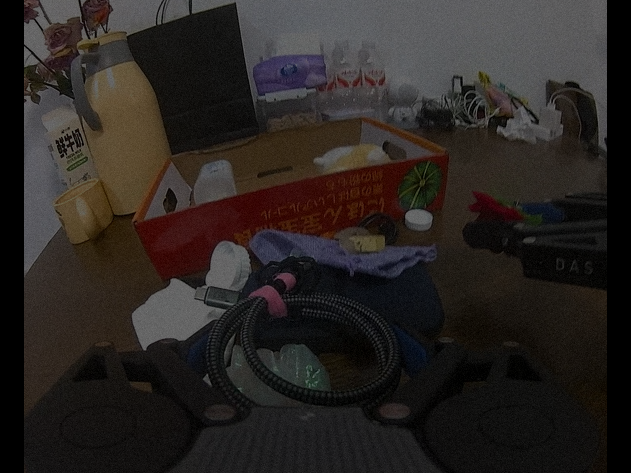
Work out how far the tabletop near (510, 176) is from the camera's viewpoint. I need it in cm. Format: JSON {"value_cm": 41.4}
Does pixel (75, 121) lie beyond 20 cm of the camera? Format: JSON {"value": true}
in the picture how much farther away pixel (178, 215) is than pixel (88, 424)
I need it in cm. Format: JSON {"value_cm": 20.3}
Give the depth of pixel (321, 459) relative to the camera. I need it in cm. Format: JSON {"value_cm": 4.4}
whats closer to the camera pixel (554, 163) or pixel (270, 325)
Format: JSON {"value": "pixel (270, 325)"}
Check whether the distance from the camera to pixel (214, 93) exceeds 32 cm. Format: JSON {"value": true}
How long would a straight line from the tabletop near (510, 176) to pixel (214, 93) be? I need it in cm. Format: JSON {"value_cm": 55.5}
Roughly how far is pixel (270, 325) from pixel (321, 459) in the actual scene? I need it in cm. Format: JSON {"value_cm": 14.1}
